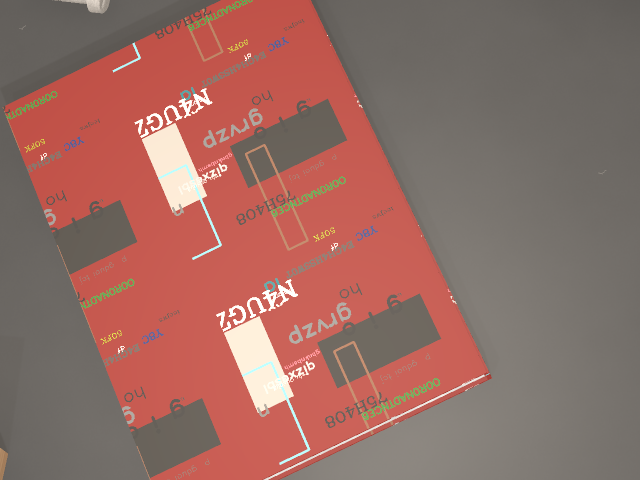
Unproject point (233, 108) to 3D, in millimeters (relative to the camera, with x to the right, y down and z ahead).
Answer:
(-41, -62, 1033)

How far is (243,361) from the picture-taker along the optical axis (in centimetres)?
98.6

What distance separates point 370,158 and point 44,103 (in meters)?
0.166

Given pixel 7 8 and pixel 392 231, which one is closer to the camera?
pixel 392 231

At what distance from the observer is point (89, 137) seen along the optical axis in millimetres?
1044

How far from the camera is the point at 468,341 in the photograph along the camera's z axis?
966mm

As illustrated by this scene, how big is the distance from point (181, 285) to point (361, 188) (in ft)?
0.307

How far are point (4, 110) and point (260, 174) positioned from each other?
13.6 centimetres

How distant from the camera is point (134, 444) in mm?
995

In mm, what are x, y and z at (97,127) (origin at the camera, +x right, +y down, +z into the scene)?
(-106, -54, 1045)

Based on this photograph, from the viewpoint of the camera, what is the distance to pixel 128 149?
1038 millimetres

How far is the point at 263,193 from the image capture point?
101.4cm

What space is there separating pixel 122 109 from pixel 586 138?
221 mm

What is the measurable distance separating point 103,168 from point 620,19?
252 mm

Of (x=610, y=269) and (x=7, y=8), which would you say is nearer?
(x=610, y=269)

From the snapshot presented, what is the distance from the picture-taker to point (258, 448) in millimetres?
970

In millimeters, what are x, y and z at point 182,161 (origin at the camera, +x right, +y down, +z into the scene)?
(-64, -37, 1029)

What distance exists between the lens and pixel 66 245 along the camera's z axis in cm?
102.7

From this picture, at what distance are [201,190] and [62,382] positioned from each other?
4.32 inches

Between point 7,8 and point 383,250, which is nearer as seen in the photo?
point 383,250

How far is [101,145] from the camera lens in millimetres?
1041
